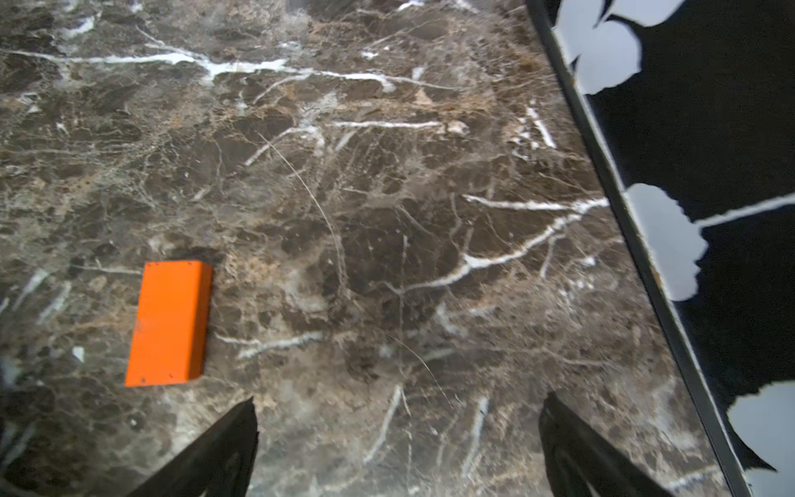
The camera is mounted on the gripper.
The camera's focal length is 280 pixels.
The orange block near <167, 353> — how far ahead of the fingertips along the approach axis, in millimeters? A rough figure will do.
For the fingertips to be even with the orange block near <167, 353>, the arm must advance 43 millimeters.
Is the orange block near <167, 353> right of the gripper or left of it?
To line up with the orange block near <167, 353>, the gripper must shift left.
